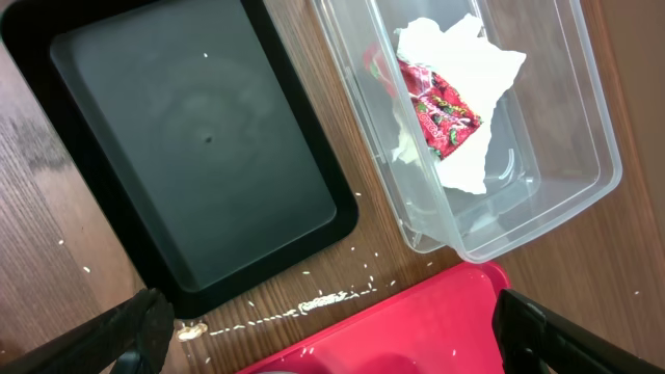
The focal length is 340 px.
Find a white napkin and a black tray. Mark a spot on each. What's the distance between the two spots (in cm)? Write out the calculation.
White napkin: at (479, 68), depth ~ 33.8 cm
Black tray: at (222, 193), depth ~ 31.6 cm
Difference in the image plane ~ 28.1 cm
Depth difference = 33.8 - 31.6 = 2.2 cm
Distance = sqrt(difference in the image plane**2 + depth difference**2) = sqrt(28.1**2 + 2.2**2) = 28.2 cm
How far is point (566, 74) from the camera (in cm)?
31.7
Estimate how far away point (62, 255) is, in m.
0.285
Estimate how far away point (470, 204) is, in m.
0.381
